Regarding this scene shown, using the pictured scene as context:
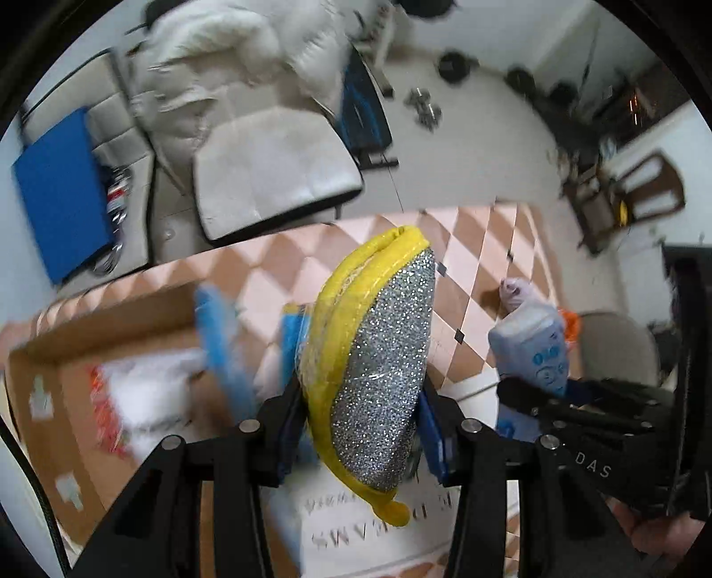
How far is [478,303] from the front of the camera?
0.340m

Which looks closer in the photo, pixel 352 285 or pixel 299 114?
pixel 352 285

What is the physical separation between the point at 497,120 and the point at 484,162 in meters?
0.547

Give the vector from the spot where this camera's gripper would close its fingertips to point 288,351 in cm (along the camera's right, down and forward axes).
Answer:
(-7.7, 2.0, 15.4)

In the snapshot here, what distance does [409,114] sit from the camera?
126.5 cm

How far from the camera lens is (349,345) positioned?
0.285 ft

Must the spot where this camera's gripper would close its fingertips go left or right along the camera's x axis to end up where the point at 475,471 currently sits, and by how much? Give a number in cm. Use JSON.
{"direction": "right", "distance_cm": 3.0}

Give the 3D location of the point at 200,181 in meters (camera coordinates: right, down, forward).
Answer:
(-0.430, -0.321, 0.593)

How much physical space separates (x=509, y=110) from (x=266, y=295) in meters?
2.272

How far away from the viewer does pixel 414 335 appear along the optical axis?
93 mm

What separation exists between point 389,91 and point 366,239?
147.3 cm

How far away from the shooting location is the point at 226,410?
25.8 cm

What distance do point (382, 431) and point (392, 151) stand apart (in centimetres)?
136.0

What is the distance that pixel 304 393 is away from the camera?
9.7cm

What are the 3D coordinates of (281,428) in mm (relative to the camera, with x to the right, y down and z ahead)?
(-25, 41, 77)

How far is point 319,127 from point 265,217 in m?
0.329

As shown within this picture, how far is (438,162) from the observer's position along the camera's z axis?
1.233 m

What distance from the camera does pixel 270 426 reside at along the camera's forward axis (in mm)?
79

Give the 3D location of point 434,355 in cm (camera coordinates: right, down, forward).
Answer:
(9.1, 6.6, 31.9)

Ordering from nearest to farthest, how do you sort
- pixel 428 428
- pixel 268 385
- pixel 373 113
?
pixel 428 428 < pixel 268 385 < pixel 373 113

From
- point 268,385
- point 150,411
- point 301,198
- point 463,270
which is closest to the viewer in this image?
point 150,411

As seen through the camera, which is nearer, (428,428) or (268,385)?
(428,428)

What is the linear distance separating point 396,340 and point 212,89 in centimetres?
79.5

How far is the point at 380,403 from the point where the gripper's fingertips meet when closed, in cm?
4.0

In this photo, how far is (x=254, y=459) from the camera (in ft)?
0.215

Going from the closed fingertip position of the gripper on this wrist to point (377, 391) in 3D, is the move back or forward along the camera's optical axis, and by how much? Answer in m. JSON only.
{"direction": "back", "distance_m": 0.040}

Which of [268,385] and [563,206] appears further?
[563,206]
